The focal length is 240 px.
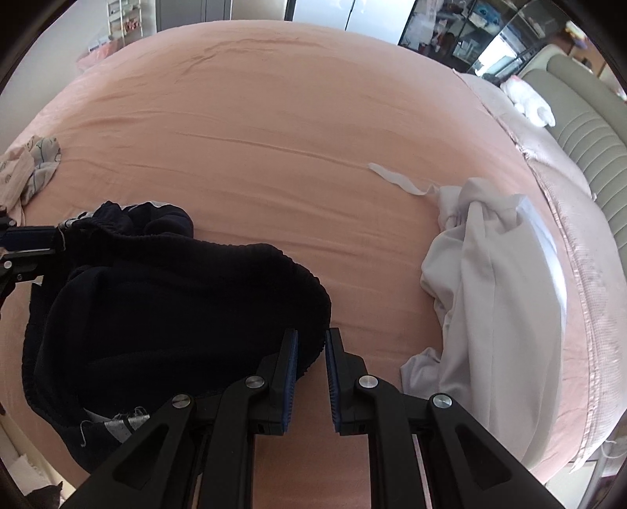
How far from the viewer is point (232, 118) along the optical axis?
0.231m

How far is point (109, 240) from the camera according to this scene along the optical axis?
127mm

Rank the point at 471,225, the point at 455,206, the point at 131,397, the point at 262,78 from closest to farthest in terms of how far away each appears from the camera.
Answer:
1. the point at 131,397
2. the point at 471,225
3. the point at 455,206
4. the point at 262,78

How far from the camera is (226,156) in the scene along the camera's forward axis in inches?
7.97

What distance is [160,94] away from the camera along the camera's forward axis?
249mm

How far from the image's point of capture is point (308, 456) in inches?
4.59

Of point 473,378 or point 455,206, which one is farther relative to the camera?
point 455,206

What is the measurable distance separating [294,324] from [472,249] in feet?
0.397

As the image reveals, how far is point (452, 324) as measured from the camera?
0.116 metres

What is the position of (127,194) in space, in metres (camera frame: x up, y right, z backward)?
(0.072, -0.175, -0.169)

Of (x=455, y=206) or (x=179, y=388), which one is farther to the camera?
(x=455, y=206)

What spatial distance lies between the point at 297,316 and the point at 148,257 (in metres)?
0.108

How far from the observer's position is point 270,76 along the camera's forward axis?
0.297 metres

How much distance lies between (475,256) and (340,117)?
0.240 m

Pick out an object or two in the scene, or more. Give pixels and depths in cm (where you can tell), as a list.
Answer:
- crumpled white garment (489, 282): 10.5 cm
- loose white strip (391, 178): 22.4 cm
- sheet (274, 117): 24.0 cm
- navy shorts (156, 305): 13.0 cm
- padded headboard (588, 148)

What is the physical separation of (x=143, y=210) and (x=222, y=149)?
103 mm

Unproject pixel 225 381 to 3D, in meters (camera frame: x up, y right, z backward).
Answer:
(-0.066, -0.053, -0.127)

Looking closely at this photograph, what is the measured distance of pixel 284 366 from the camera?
8.5 centimetres
